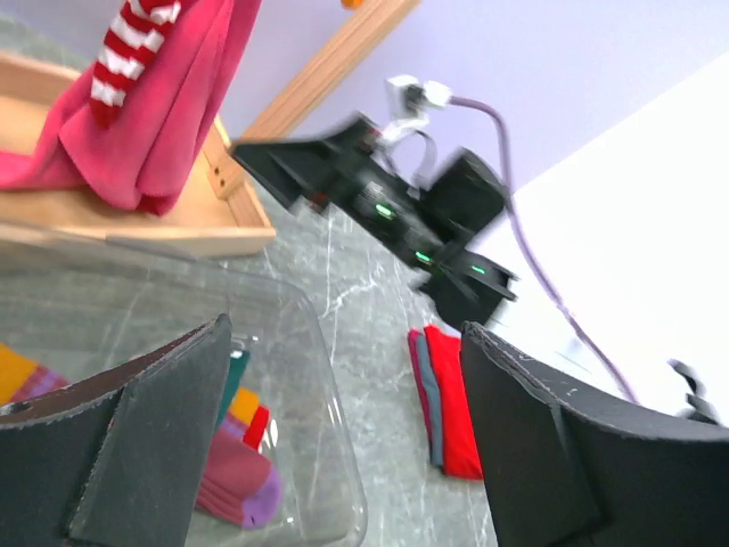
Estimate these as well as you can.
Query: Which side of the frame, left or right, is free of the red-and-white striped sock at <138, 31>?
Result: right
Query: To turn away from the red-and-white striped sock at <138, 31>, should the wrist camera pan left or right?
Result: right
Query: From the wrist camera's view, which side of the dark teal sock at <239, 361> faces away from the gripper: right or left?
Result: left
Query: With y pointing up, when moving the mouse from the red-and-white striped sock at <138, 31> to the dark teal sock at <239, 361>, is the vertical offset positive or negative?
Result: negative
